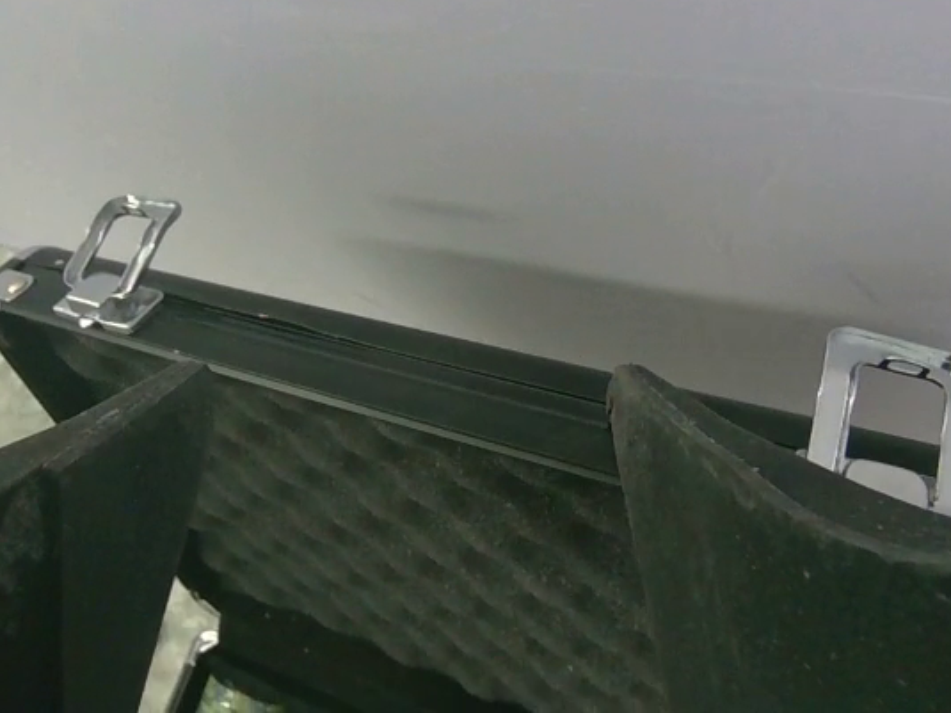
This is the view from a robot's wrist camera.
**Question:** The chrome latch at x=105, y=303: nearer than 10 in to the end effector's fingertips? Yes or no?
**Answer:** yes

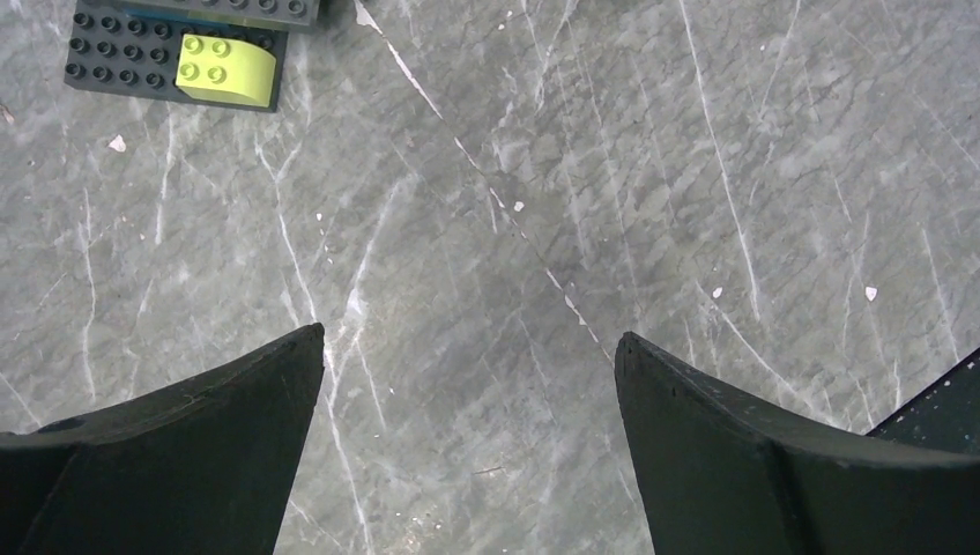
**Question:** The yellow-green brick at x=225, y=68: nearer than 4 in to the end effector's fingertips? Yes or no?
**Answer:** no

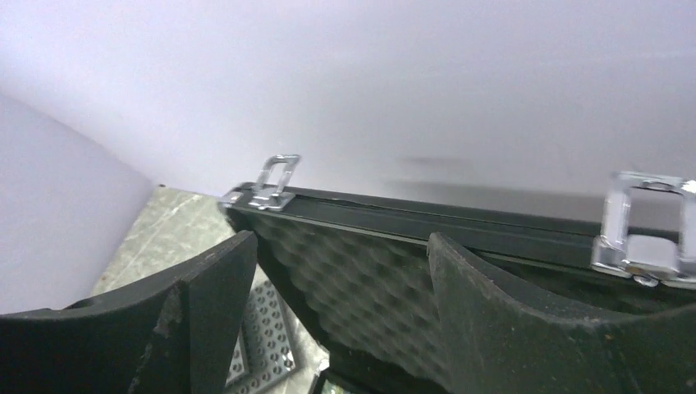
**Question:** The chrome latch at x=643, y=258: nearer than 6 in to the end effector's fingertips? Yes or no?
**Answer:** yes

